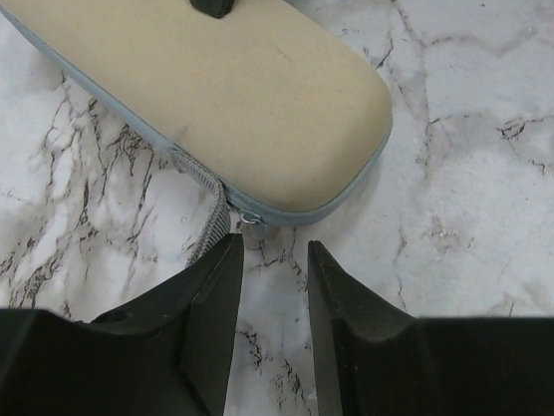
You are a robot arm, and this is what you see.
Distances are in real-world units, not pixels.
Measure the straight-line distance from point (438, 163) to point (125, 33).
About 14.0 centimetres
the depth at point (400, 371)?
About 3.5 centimetres
please estimate depth for point (294, 208)
About 13.1 centimetres
the depth at point (125, 33)?
About 13.7 centimetres
Quick one: depth of point (439, 383)?
About 3.0 centimetres
Let me know the depth of point (84, 252).
About 17.9 centimetres
Point (136, 273): more than 10 centimetres from the lens or not? True or false?
True
